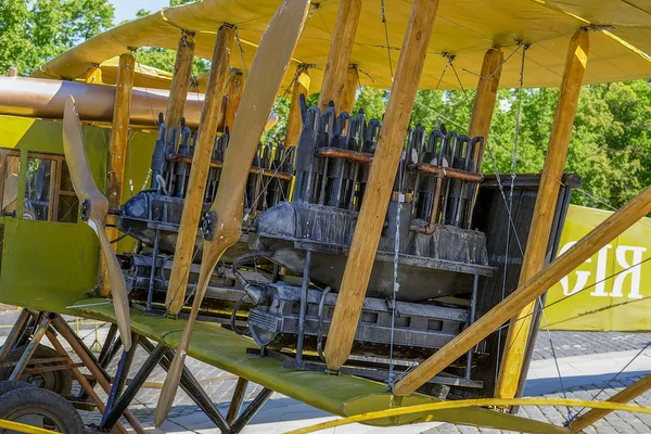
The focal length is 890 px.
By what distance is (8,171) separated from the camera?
30.9 feet

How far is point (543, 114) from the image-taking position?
27.0m

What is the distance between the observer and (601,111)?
31328 millimetres

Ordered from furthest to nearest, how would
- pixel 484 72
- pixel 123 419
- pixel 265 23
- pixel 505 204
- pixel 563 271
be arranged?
1. pixel 123 419
2. pixel 265 23
3. pixel 484 72
4. pixel 505 204
5. pixel 563 271

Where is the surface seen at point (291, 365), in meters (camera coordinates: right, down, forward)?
(-0.20, 0.86, 5.19)

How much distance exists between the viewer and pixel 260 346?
5.57 meters

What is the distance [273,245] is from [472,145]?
1.42 meters

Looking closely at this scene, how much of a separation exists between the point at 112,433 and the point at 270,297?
4.23m

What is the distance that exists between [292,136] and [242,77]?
0.89 metres

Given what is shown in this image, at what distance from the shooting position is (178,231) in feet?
26.0

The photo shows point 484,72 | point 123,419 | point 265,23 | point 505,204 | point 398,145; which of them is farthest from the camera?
point 123,419

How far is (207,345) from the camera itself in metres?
6.42

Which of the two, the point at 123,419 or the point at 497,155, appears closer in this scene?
the point at 123,419

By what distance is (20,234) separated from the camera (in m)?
9.24

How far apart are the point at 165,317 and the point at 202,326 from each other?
35cm

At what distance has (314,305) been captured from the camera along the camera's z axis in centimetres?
526

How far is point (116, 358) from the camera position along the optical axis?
14523 mm

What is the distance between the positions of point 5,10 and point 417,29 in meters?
23.5

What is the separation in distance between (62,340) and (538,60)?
1089 centimetres

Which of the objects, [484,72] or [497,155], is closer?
[484,72]

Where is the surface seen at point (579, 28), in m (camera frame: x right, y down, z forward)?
(1.69, -1.25, 5.91)

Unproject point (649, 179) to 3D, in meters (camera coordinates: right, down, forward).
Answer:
(11.39, -1.32, 31.31)

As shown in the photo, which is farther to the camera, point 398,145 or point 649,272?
point 649,272
